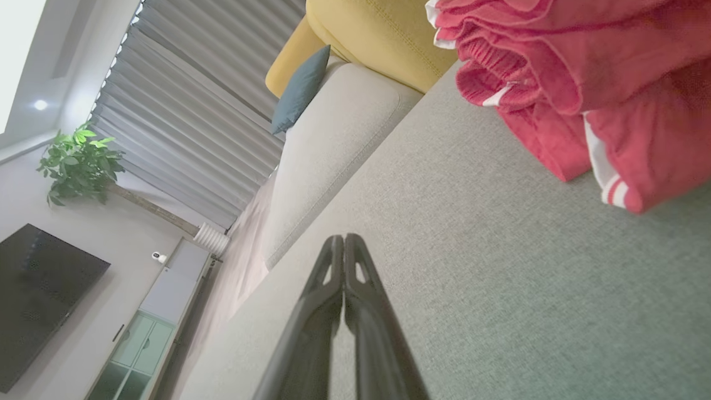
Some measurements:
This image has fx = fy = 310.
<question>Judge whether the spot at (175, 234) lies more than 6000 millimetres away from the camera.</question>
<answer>no</answer>
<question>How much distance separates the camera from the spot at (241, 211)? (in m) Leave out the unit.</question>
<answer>4.223</answer>
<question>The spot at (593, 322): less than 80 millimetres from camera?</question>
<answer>no</answer>
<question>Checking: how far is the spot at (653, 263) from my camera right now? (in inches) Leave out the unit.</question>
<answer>5.3</answer>
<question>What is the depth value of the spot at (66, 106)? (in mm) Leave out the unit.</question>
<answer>3340</answer>
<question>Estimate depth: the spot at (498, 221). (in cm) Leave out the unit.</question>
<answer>20.5</answer>
